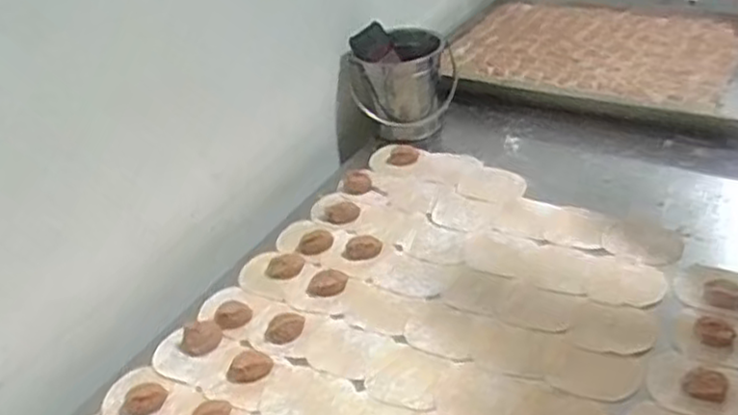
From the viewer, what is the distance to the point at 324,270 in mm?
889

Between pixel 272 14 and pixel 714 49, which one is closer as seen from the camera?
pixel 272 14

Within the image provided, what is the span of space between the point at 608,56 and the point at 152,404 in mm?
869

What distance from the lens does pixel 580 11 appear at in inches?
53.74

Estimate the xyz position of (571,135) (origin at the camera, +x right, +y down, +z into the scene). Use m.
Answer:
(0.291, -0.103, 1.065)

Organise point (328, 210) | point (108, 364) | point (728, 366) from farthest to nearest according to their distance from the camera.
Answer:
point (328, 210) > point (108, 364) > point (728, 366)

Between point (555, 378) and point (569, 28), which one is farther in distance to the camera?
point (569, 28)

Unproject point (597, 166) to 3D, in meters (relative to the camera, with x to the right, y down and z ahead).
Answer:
(0.307, -0.055, 0.996)

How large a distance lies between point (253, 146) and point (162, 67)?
18.2 centimetres

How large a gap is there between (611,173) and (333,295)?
1.305ft

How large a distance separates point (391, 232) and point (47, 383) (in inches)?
16.31

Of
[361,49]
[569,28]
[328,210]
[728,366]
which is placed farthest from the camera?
[569,28]

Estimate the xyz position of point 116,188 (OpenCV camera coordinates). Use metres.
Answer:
(-0.273, -0.021, 0.834)

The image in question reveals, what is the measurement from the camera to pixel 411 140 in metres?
1.132

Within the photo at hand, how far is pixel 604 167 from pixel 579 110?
14.2 centimetres

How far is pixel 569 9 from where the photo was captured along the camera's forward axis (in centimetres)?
137.5

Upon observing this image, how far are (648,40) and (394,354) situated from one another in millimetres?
768

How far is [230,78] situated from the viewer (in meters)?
0.980

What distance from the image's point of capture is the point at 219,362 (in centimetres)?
79.6

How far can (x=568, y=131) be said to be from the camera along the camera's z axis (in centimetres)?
107.6

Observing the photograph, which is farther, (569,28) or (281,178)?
(569,28)

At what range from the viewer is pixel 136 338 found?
855 mm

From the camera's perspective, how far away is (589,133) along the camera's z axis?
105.8 cm
